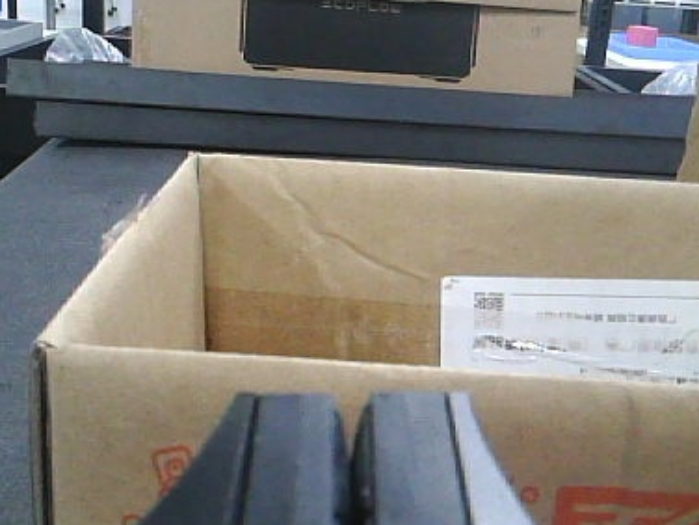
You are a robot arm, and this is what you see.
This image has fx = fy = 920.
Operator: How far back from the lens is the open box seen at (132,417)? Answer in a sentence.
Robot: The open box seen at (132,417) sits about 8.2 inches away.
Operator: Depth estimate for pixel (534,397), please. Answer in a sentence.
Robot: I'd say 8.2 inches.
Operator: Am I right that pixel (158,516) is closer to the camera than pixel (536,265), or not? (Y/N)
Robot: Y.
